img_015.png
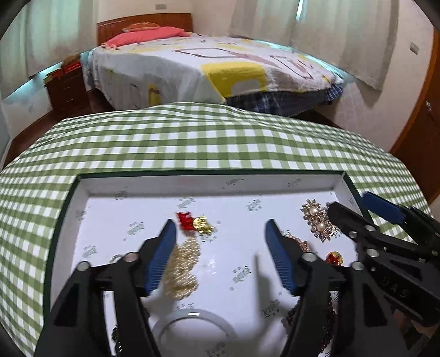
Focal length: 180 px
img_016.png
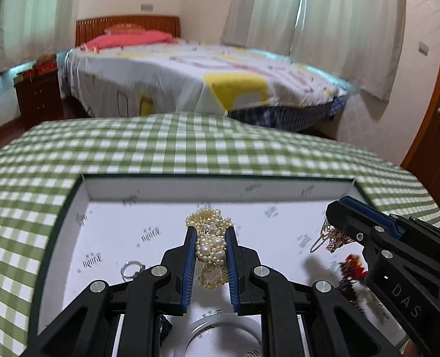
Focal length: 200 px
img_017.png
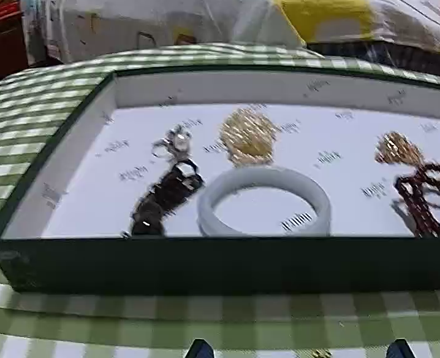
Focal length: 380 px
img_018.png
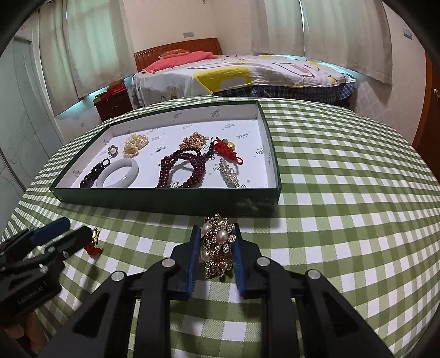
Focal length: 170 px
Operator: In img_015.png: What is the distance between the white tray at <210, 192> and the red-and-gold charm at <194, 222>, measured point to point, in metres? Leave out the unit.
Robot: 0.039
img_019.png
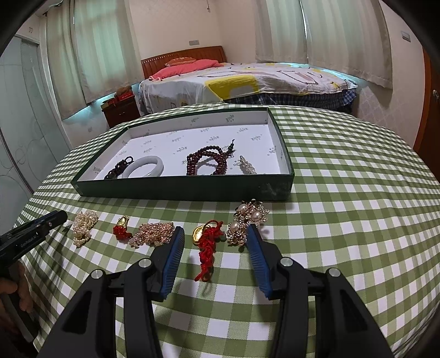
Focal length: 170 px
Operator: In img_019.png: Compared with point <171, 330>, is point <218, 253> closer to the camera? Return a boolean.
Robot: False
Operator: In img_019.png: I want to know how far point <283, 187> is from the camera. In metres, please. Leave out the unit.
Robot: 0.152
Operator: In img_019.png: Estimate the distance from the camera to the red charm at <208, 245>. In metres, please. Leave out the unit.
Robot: 0.134
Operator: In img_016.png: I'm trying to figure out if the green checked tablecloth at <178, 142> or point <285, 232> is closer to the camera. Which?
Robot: point <285, 232>
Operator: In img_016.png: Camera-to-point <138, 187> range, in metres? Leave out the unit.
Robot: 0.185
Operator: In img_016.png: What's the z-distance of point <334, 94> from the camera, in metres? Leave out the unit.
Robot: 1.120
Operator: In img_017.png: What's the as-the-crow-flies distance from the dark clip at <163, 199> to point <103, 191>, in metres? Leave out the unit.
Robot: 0.049
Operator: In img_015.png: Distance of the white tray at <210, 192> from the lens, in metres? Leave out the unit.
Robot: 0.187
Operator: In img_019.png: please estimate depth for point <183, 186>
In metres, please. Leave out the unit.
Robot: 0.173
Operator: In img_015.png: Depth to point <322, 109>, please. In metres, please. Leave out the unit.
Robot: 1.372
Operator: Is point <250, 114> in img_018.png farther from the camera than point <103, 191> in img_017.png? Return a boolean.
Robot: True
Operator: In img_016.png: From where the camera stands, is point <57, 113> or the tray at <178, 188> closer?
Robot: tray at <178, 188>
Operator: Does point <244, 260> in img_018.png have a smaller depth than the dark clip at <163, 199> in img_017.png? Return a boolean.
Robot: True
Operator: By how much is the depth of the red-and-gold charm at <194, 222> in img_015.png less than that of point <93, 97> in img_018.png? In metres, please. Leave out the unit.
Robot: 1.489
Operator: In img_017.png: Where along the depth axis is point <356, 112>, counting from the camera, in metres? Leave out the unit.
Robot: 0.310
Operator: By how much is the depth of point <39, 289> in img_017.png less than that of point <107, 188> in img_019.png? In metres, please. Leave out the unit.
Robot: 0.038
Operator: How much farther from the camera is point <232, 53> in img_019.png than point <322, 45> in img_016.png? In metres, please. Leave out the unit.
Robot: 0.908
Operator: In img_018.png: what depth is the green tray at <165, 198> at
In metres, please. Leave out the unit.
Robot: 0.139
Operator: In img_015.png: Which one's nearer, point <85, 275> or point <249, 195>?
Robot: point <85, 275>
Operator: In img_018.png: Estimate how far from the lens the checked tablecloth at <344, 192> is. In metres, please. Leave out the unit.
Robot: 0.143
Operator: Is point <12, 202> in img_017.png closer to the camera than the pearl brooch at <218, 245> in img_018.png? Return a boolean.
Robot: False
